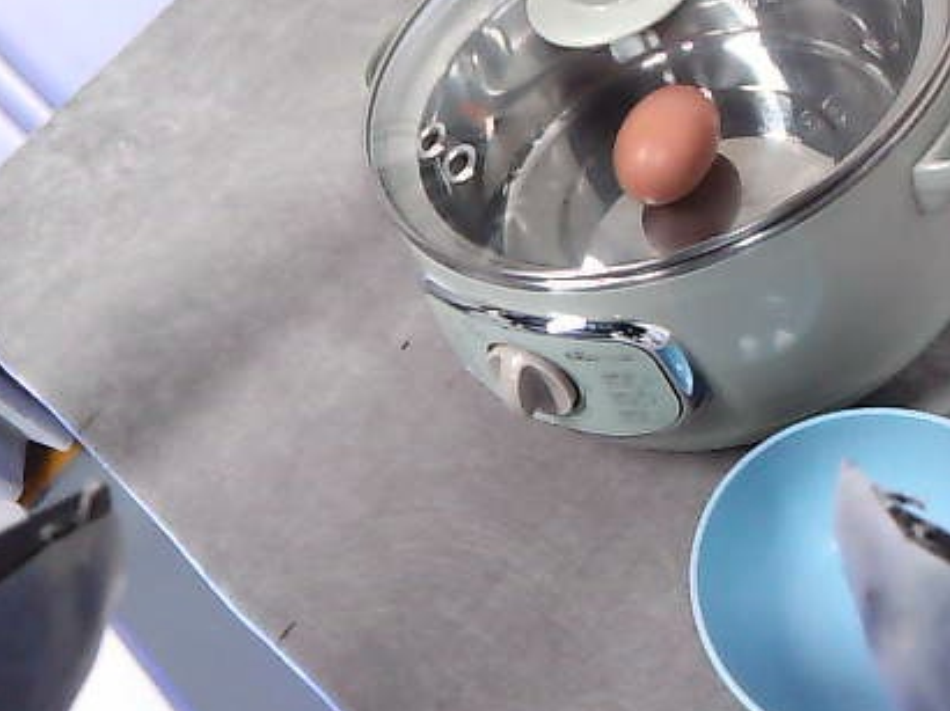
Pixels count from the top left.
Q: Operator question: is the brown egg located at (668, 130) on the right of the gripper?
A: yes
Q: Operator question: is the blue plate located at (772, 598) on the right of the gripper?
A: yes
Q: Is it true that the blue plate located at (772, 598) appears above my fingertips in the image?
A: no
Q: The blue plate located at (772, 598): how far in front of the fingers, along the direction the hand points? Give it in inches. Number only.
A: 8.0
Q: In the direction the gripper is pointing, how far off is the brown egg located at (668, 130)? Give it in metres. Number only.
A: 0.324
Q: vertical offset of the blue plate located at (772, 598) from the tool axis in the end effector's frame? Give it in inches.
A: 6.4 down
